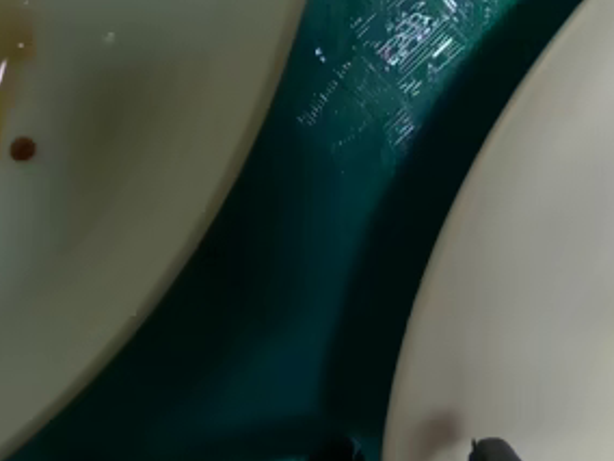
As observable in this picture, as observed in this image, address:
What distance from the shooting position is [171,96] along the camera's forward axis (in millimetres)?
86

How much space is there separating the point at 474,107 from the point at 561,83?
1.2 cm

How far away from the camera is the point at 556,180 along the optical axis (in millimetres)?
93

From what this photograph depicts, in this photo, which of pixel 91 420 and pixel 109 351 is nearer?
pixel 109 351

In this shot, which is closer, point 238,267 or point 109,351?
point 109,351

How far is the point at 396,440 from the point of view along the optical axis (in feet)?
0.320

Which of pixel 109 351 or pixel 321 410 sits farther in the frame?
pixel 321 410

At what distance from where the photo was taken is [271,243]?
10.0cm

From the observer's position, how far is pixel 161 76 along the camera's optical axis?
0.086 meters

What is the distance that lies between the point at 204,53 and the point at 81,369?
1.47 inches

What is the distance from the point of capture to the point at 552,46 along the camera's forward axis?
0.092m

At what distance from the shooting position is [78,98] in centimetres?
8.8

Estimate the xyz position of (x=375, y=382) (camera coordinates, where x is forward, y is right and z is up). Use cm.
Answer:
(10.5, 1.0, -2.3)

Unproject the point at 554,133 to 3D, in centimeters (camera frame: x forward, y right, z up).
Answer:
(9.2, 3.4, 1.3)

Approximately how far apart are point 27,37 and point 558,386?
0.274 feet

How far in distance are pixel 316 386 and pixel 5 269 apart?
0.144 ft

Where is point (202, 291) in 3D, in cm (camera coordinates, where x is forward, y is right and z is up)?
(10.1, -1.4, -0.8)

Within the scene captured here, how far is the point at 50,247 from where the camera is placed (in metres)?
0.091

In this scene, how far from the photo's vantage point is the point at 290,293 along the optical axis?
0.333 feet

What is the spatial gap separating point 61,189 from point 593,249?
7.1 centimetres

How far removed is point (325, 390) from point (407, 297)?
0.72 inches
